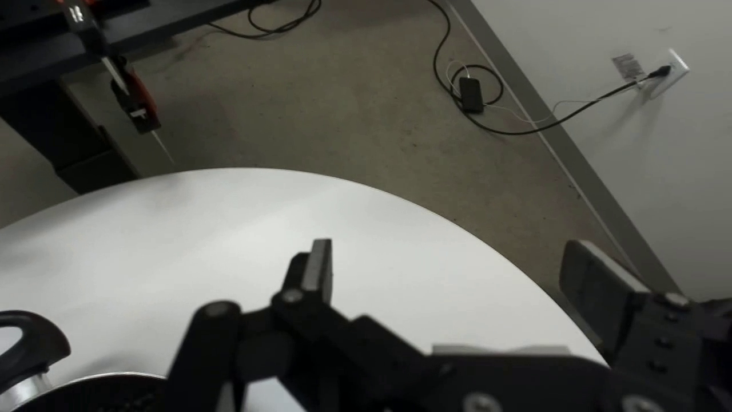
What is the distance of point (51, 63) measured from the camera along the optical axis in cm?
34.4

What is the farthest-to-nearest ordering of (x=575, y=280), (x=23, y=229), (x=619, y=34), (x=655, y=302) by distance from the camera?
1. (x=619, y=34)
2. (x=23, y=229)
3. (x=575, y=280)
4. (x=655, y=302)

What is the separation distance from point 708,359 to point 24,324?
398 mm

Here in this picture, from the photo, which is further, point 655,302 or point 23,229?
point 23,229

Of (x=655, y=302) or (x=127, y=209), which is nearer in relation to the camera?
(x=655, y=302)

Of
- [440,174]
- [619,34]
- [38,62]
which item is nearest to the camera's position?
[38,62]

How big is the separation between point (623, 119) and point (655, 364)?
1293mm

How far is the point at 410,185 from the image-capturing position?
1319 millimetres

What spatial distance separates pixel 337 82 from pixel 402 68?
243mm

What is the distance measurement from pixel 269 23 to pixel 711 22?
4.106 feet

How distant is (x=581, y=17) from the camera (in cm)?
116.2

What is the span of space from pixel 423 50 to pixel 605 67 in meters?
0.62

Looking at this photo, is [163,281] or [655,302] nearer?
[655,302]

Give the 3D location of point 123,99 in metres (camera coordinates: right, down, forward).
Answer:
(-0.230, -0.102, 0.399)

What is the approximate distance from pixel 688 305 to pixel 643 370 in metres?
0.05

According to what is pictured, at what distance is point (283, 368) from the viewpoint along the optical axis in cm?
11.4

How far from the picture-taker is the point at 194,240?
1.525 feet

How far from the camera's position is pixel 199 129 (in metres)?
1.28

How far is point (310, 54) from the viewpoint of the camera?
145.2 cm

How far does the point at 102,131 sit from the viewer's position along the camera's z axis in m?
0.58

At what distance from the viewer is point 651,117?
3.578 feet

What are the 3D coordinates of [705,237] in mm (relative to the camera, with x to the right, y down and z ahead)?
(874, 80, 1079)

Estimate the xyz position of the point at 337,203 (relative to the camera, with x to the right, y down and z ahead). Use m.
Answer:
(-0.033, -0.003, 0.499)
